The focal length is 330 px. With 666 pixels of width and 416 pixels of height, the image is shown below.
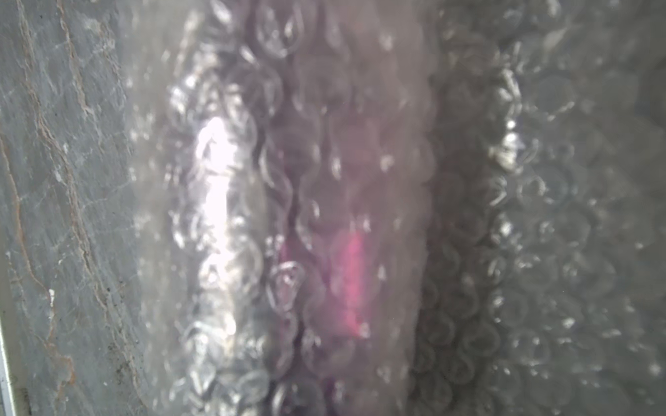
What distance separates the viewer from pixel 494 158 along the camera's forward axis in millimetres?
100

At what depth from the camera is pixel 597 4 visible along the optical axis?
0.093m

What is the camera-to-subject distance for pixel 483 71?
10.0 cm

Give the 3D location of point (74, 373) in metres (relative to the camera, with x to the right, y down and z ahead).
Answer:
(-0.136, 0.081, 0.154)

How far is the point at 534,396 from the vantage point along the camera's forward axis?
0.103 m

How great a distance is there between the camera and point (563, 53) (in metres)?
0.095

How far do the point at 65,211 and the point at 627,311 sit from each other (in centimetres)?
21.1

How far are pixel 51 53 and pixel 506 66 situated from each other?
0.181 metres

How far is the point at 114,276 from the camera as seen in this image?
0.140m

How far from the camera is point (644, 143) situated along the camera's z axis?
93 mm

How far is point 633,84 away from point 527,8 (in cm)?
3.0

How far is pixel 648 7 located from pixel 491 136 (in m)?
0.039

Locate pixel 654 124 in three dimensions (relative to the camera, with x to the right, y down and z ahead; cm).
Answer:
(7.5, -1.8, 9.2)

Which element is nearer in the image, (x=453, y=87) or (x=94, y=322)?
(x=453, y=87)

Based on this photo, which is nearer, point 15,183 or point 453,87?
point 453,87

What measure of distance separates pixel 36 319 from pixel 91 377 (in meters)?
0.047

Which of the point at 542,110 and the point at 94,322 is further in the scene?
the point at 94,322

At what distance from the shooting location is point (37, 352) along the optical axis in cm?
16.2

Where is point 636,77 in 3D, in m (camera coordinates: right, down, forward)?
(0.071, -0.028, 0.092)

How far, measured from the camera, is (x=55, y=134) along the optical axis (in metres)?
0.142

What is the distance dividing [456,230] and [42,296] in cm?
20.0
